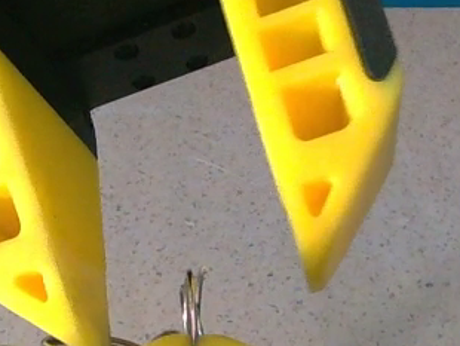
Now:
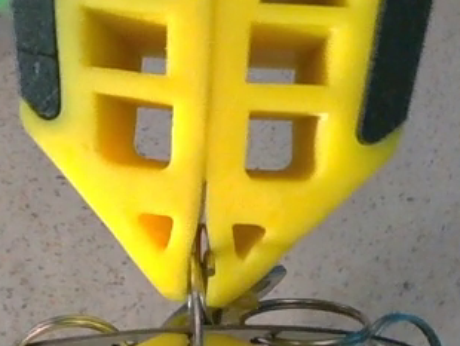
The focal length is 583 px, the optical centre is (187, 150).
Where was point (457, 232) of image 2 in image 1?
out of view
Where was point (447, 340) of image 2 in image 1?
out of view
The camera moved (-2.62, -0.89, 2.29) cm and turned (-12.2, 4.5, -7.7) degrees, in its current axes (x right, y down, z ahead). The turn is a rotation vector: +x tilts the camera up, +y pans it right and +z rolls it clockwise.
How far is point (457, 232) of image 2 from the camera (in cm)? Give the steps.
Same point in image 1: out of view, so can't triangulate
Depth by eye: about 37.4 cm
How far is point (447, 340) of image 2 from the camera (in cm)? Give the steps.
Same point in image 1: out of view, so can't triangulate
Depth by eye: about 32.7 cm
